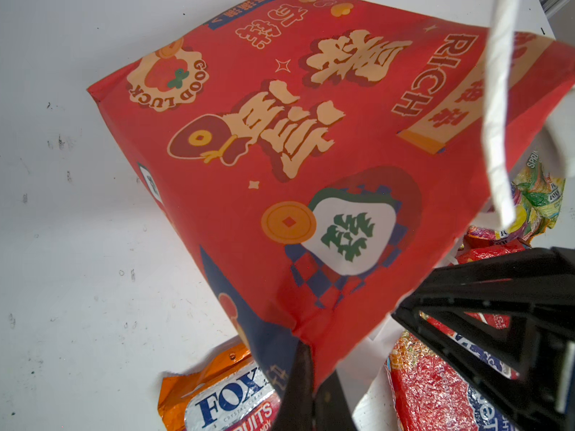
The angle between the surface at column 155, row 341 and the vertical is 90°.
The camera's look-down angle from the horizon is 76°.
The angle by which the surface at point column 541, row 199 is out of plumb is 66°.
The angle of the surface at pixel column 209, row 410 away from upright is 77°.
